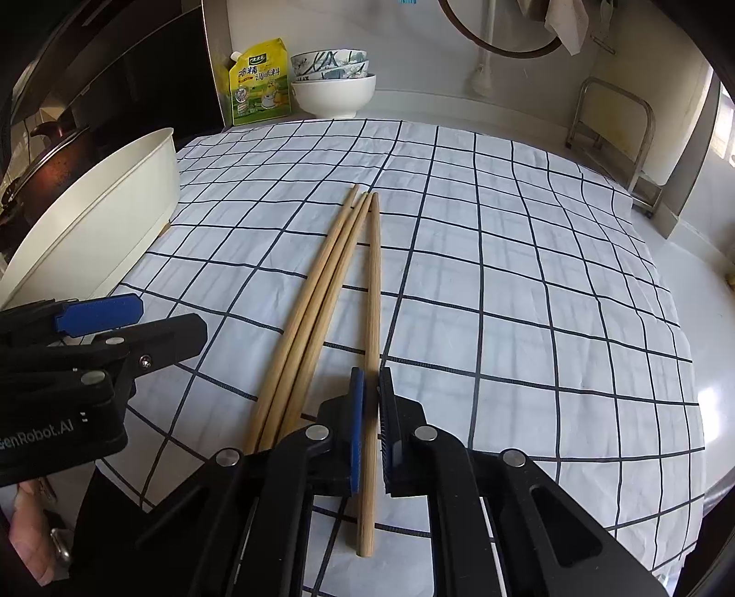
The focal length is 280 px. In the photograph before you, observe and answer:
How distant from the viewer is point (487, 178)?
0.25 metres

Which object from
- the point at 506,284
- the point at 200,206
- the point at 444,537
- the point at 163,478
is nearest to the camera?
the point at 444,537

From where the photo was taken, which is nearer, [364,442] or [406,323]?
[364,442]

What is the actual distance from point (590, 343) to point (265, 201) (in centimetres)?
27.5

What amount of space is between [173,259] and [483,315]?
23.3cm

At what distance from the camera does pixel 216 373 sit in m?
0.13

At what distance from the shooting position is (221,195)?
24.3 centimetres

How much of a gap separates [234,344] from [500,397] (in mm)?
140

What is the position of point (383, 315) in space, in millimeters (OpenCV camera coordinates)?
(8, 1, 152)

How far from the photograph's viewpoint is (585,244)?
19.1cm

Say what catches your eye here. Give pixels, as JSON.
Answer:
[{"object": "dark pot", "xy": [55, 156]}]

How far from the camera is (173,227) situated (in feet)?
0.71

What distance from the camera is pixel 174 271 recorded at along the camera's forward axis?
17.9cm

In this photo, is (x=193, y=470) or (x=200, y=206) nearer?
(x=193, y=470)

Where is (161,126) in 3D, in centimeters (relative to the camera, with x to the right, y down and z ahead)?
(-45.2, -40.6, 38.5)

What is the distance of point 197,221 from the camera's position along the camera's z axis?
217 mm

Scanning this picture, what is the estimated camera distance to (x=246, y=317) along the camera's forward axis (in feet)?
0.50

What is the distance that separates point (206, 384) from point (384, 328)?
3.92 inches
